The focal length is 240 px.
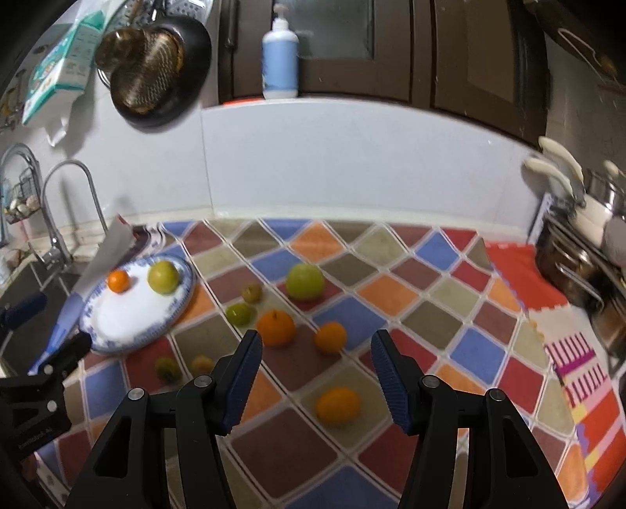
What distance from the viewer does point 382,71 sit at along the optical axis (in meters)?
0.32

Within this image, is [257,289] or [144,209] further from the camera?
[144,209]

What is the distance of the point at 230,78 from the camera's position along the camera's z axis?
331 mm

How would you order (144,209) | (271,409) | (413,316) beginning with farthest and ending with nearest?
(144,209) > (413,316) > (271,409)

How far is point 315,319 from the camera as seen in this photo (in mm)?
289

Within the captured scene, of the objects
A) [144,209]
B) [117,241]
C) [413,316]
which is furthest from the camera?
[144,209]

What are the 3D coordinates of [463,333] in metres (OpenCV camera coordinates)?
(0.192, 0.083, 0.265)

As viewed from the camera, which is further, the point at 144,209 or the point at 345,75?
the point at 144,209

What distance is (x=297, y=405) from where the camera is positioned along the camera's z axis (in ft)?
0.66

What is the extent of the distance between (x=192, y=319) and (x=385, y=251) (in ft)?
1.05

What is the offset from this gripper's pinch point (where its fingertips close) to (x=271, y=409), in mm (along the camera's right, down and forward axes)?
(-43, 94, 66)

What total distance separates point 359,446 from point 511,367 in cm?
21.6

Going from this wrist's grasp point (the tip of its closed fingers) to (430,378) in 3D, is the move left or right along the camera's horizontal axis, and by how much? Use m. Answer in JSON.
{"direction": "right", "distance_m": 0.040}

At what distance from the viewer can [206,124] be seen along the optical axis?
329 millimetres

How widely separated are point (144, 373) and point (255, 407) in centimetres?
13.9

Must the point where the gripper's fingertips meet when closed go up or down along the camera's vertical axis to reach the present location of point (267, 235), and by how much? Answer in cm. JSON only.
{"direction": "up", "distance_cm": 9.6}

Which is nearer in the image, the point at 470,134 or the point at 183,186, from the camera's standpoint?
the point at 470,134

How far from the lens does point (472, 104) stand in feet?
1.09

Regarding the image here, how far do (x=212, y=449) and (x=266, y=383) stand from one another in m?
0.19

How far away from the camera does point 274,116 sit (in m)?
0.33

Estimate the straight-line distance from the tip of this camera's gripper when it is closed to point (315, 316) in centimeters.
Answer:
16.6

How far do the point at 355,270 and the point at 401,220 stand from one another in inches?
5.62

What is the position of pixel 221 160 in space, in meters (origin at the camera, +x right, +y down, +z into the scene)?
(-0.167, -0.191, 0.372)

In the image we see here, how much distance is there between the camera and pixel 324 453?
16.2 centimetres

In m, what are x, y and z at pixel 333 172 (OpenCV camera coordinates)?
(0.029, -0.165, 0.386)

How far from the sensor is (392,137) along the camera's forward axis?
344mm

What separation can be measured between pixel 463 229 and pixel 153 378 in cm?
55.7
